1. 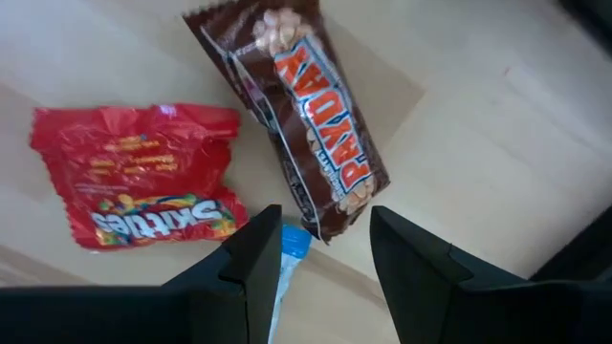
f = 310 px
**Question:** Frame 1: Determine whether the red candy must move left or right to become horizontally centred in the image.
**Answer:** right

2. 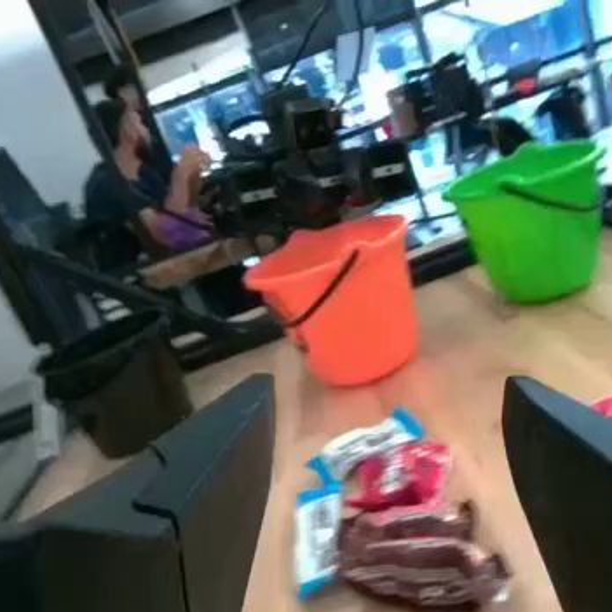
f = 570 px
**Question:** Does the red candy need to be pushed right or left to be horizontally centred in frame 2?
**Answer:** left

